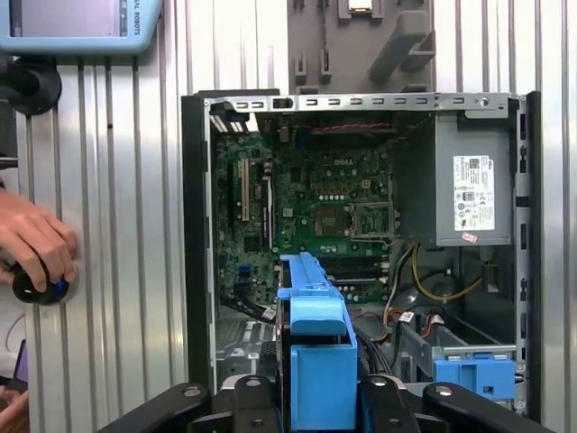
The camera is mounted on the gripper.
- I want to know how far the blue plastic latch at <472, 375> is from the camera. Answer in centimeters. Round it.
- ~37cm.
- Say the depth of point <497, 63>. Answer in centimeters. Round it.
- ~53cm.
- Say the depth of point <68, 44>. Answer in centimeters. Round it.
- ~49cm.
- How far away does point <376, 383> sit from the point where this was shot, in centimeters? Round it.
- ~11cm.
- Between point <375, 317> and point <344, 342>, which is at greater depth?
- Point <375, 317>.
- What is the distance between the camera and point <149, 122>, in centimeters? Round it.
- ~52cm.
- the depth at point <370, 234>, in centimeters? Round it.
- ~50cm.
